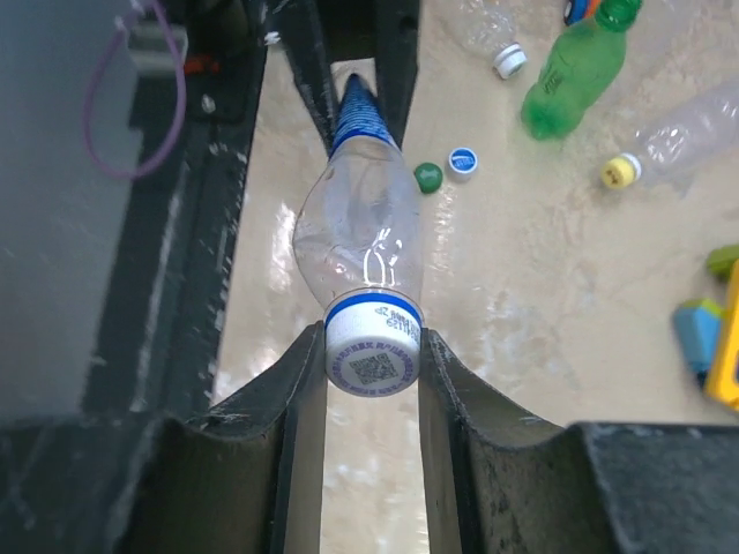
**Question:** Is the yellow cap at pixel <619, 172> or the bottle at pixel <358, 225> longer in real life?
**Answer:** the bottle

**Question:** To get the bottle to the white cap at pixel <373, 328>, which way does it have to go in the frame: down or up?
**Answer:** down

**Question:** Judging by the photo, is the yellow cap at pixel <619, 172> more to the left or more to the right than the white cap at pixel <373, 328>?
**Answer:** right

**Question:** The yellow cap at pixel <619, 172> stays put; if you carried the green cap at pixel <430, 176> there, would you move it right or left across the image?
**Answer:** right

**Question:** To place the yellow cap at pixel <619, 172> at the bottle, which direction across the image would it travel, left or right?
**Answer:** left

